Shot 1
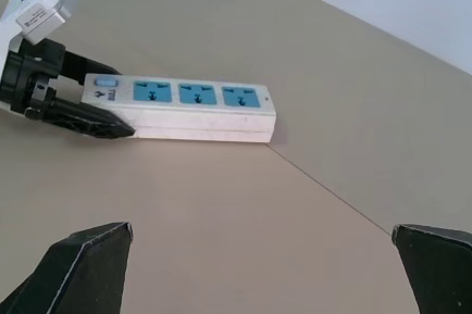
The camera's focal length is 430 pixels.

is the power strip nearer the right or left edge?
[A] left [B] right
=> [A]
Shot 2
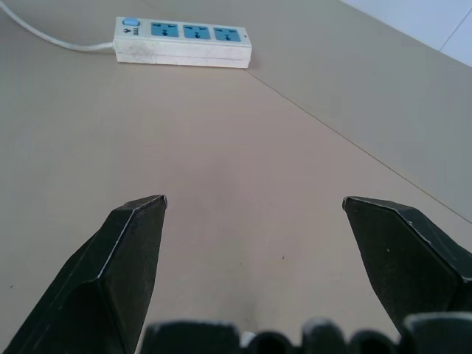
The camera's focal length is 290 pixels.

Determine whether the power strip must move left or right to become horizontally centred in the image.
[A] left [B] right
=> [B]
